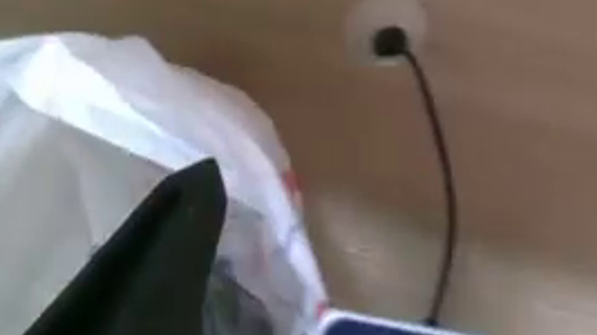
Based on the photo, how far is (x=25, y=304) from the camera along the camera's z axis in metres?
0.465

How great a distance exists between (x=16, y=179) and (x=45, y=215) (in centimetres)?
2.7

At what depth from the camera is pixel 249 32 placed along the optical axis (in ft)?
1.715

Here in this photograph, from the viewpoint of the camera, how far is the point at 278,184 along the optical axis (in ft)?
1.291

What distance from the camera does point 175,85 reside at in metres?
0.388

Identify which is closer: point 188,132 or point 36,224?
point 188,132

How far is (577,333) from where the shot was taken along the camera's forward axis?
37.7 centimetres

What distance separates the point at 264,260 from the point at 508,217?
0.464 ft

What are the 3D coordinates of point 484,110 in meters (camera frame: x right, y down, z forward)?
(0.116, -0.036, 0.448)

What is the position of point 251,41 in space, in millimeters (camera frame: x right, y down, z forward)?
(-29, -85, 518)

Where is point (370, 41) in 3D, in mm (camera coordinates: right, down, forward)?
(49, -84, 494)

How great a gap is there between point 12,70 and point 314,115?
0.170 metres

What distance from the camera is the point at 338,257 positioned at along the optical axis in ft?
1.417

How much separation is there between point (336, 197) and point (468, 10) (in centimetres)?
15.6

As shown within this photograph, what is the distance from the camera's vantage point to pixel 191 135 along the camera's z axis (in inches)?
14.75

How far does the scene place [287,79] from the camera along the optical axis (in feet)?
1.633

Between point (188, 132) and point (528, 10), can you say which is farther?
point (528, 10)

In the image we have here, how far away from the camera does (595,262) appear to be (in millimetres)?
390

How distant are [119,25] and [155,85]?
179 mm

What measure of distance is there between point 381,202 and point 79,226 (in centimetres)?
18.2
